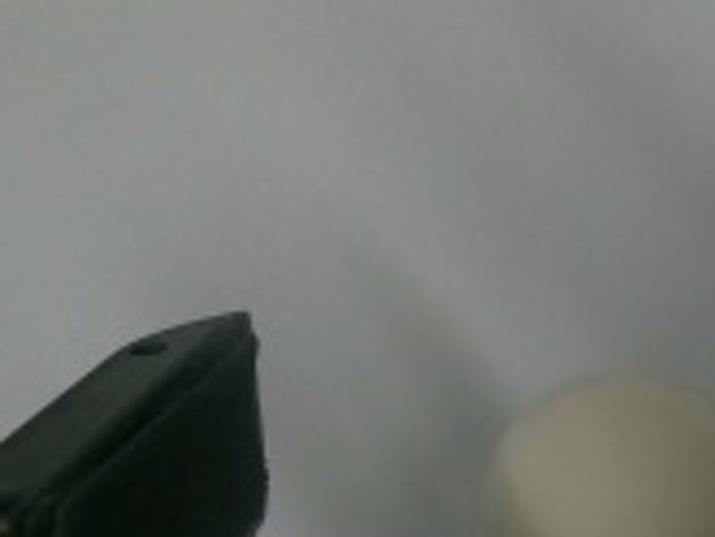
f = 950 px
Question: Report the depth value at pixel (504, 6). Use inches. Number only.
Answer: 7.2

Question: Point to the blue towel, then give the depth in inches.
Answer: not found

Question: Guess how far pixel (409, 253) is from the lens. Use inches. Number only.
Answer: 6.7

Question: Give the pixel coordinates of the small cream-white ball.
Answer: (626, 521)

